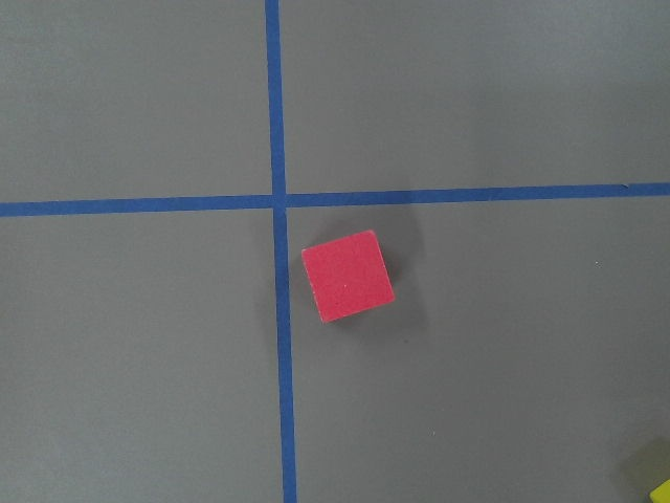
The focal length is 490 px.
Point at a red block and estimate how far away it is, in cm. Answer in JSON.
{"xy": [345, 267], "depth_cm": 31.0}
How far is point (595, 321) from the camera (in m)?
0.371
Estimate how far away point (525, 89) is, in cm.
36.7
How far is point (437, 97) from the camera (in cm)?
36.3
